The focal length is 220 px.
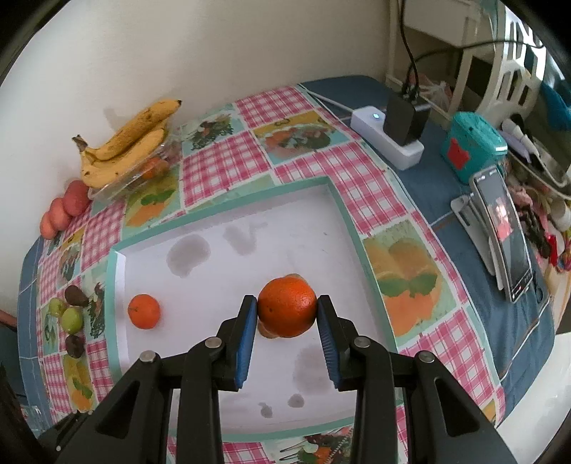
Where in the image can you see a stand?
(480,235)

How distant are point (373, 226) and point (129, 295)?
309mm

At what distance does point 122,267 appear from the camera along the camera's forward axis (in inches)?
9.43

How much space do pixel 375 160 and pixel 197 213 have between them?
22.7cm

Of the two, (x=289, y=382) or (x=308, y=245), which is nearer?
(x=289, y=382)

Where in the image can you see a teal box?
(471,143)

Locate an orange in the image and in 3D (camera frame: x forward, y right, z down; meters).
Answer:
(287, 307), at (0.106, 0.002, 0.031)

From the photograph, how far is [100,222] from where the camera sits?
0.296m

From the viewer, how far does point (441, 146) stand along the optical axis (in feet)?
0.872

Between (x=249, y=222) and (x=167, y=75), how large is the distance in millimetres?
351

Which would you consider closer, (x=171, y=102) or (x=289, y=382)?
(x=289, y=382)

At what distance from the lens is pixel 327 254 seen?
0.706ft

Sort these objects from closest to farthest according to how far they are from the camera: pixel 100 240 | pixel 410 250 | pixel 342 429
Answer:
pixel 342 429
pixel 410 250
pixel 100 240

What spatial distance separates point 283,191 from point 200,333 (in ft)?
0.566

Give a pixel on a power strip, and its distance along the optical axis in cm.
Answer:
(389,139), 24.1 cm

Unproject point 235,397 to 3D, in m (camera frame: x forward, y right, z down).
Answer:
(0.169, -0.047, 0.146)

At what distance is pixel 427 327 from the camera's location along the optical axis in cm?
17.2

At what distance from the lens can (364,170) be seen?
0.247 metres

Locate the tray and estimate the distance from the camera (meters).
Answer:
[228,410], 0.163 meters

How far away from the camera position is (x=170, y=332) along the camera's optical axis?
0.202 meters

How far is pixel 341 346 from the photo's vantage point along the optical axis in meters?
0.074

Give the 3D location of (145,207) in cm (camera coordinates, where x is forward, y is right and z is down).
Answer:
(28.1, -21.1, -5.7)
